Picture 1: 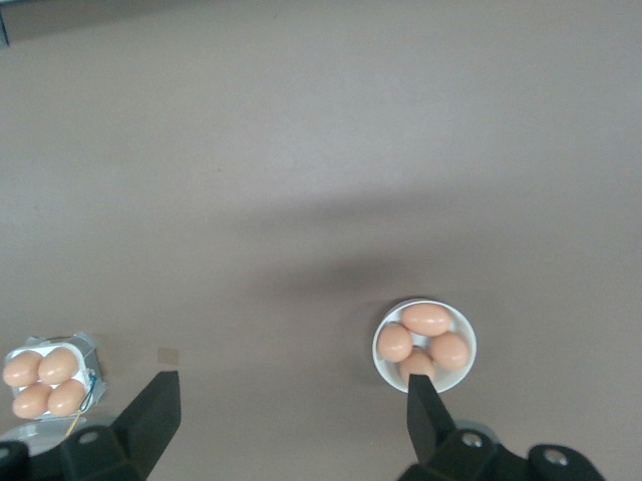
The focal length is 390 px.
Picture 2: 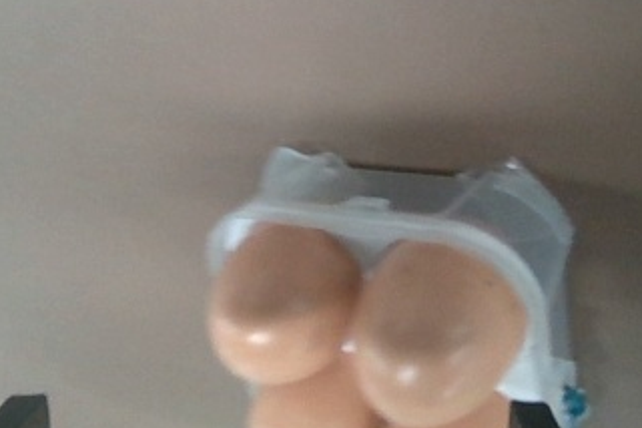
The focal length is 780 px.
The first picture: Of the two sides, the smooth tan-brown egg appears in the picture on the right.
